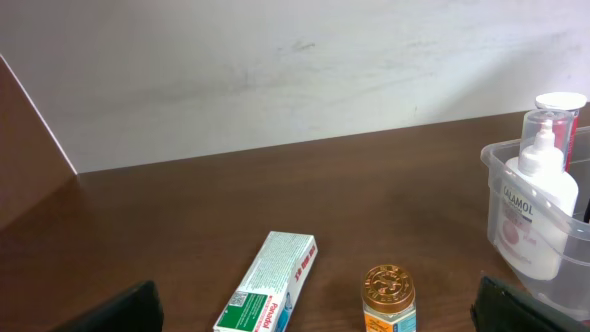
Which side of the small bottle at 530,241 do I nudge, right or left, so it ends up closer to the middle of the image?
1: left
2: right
2

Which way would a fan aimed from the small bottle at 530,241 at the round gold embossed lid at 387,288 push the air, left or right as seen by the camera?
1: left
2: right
1

